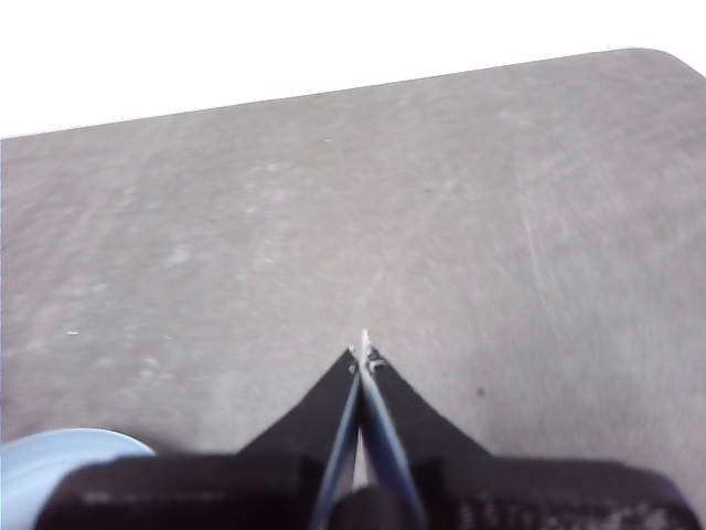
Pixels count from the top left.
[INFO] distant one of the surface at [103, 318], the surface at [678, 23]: the surface at [678, 23]
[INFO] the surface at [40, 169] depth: 25.3 inches
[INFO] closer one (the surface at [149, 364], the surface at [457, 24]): the surface at [149, 364]
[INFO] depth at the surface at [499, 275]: 15.8 inches
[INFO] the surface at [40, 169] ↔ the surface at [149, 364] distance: 16.4 inches
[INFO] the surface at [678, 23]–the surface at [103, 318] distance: 31.6 inches
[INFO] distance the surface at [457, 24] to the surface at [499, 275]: 17.1 inches
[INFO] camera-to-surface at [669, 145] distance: 20.0 inches
